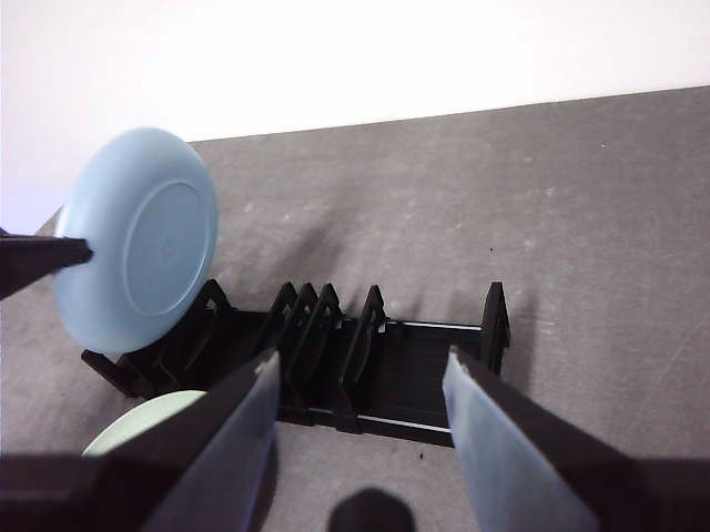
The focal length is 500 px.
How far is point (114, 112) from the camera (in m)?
0.968
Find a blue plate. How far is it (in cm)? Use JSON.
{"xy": [140, 252], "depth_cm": 40.0}
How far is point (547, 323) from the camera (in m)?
0.469
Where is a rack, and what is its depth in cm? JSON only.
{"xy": [367, 371], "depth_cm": 46.9}
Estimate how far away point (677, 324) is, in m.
0.431
